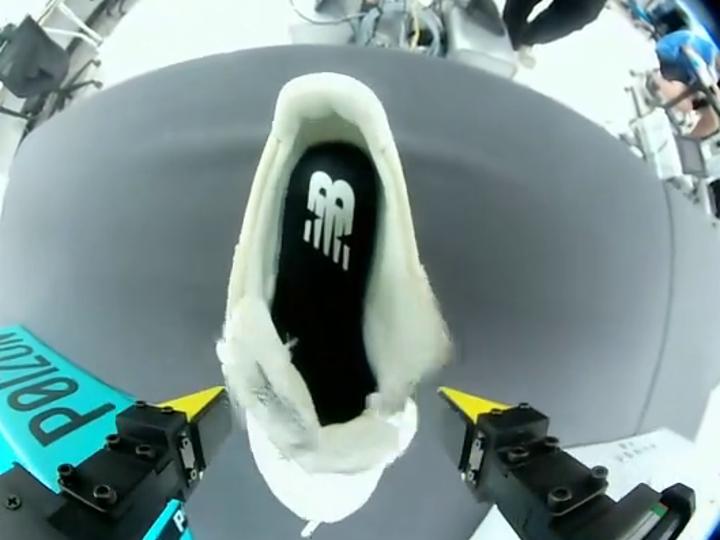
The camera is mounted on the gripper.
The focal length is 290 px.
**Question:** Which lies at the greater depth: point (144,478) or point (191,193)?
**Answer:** point (191,193)

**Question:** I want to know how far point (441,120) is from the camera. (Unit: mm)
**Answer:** 214

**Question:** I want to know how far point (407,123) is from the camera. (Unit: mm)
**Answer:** 214

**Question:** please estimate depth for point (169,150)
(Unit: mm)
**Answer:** 215

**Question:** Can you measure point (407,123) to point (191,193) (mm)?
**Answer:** 193

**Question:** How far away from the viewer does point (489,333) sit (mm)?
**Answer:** 208

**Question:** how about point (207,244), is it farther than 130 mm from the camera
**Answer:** Yes

